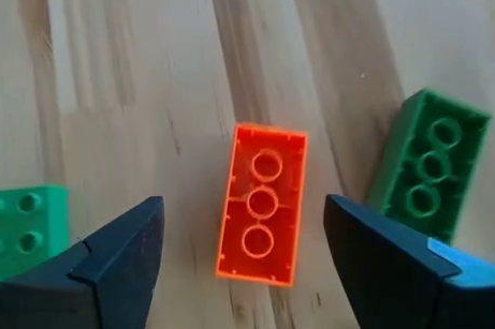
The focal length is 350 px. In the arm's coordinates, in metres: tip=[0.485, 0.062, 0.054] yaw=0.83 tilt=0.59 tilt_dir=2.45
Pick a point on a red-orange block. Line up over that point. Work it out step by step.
Red-orange block: pixel (262, 205)
Spot straight below the gripper: (243, 214)
Offset right in the picture ~ 0.008 m
Offset up in the picture ~ 0.003 m
Picture right, in the arm's axes = (cos(yaw), sin(yaw)) = (cos(0.83), sin(0.83)) = (0.675, 0.738)
Picture up, in the arm's axes = (-sin(yaw), cos(yaw)) = (-0.738, 0.675)
Move = offset right * picture right + offset up * picture up = 0.008 * (0.675, 0.738) + 0.003 * (-0.738, 0.675) = (0.003, 0.008) m
Goal = tip + move = (0.485, 0.062) + (0.003, 0.008) = (0.488, 0.070) m
Length of the move = sqrt(0.003**2 + 0.008**2) = 0.009 m
Lined up before moving (within 0.02 m)? 0.009 < 0.02, so yes
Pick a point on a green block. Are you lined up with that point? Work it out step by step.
Green block: pixel (428, 165)
Spot straight below the gripper: (243, 214)
Offset right in the picture ~ 0.082 m
Offset up in the picture ~ 0.021 m
Picture right, in the arm's axes = (cos(yaw), sin(yaw)) = (cos(0.83), sin(0.83)) = (0.675, 0.738)
Picture up, in the arm's axes = (-sin(yaw), cos(yaw)) = (-0.738, 0.675)
Move = offset right * picture right + offset up * picture up = 0.082 * (0.675, 0.738) + 0.021 * (-0.738, 0.675) = (0.040, 0.075) m
Goal = tip + move = (0.485, 0.062) + (0.040, 0.075) = (0.525, 0.137) m
Length of the move = sqrt(0.040**2 + 0.075**2) = 0.085 m
Lined up (within 0.02 m)? 0.085 >= 0.02, so no
